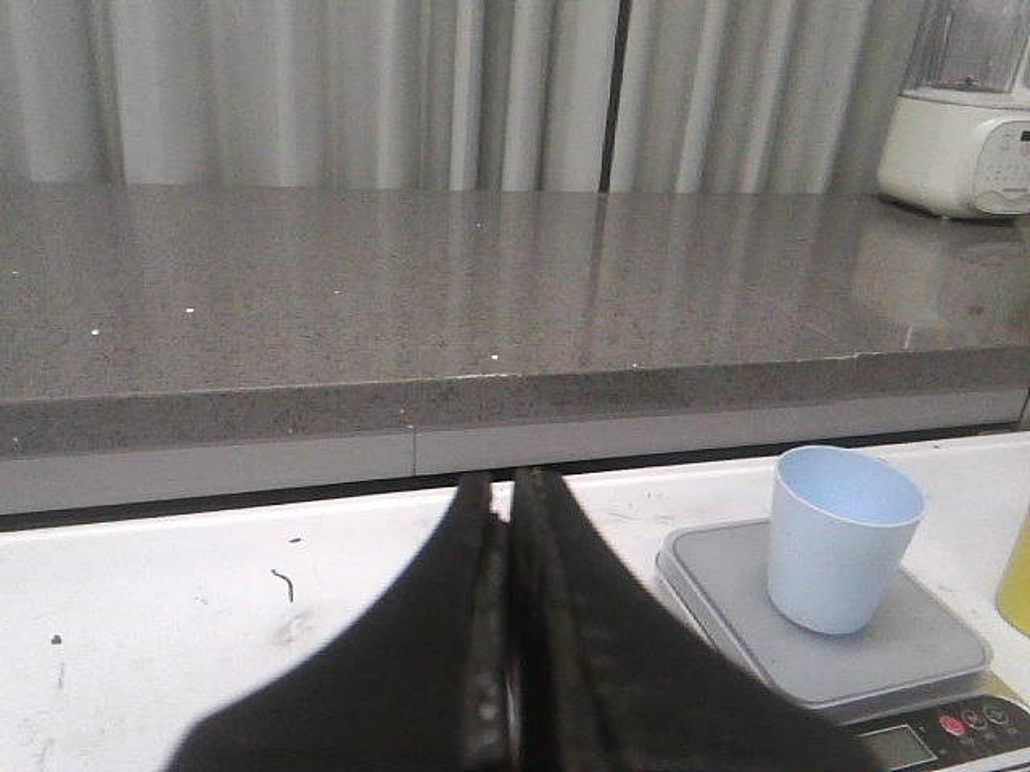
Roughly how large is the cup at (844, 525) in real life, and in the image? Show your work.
Actual size ≈ 10.0 cm
Opposite edges: (832, 632), (854, 450)
Size in pixels = √((854 − 832)² + (632 − 450)²) = 183 px
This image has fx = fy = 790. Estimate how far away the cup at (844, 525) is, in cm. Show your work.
Distance from the camera = focal length × actual size ÷ size in pixels = 790 × 10.0 ÷ 183 = 43.2 cm
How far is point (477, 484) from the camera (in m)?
0.121
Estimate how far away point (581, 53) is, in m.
1.152
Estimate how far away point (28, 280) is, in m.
0.694
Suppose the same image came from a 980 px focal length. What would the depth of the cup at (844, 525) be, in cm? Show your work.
Distance from the camera = focal length × actual size ÷ size in pixels = 980 × 10.0 ÷ 183 = 53.6 cm
